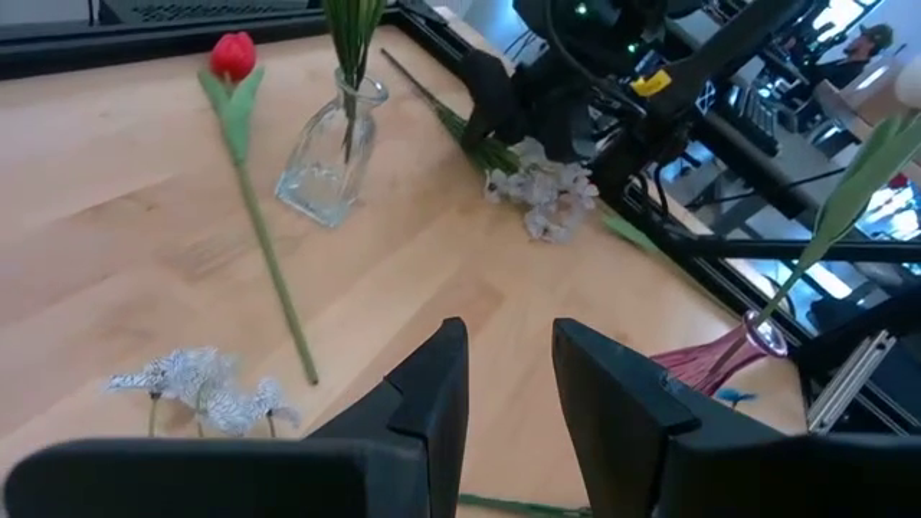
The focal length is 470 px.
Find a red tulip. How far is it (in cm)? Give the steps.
Location: (235, 49)
Opposite edges: (233, 33), (233, 81)
Size in the image = 81 - 33 = 48 px
True size ≈ 4.3 cm
Distance from the camera = focal length × true size / size in the image = 470 × 4.3 / 48 = 42.1 cm
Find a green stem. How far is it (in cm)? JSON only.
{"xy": [248, 192], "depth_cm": 35.2}
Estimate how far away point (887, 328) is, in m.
0.55
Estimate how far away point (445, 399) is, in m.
0.07
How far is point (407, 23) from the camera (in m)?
0.65
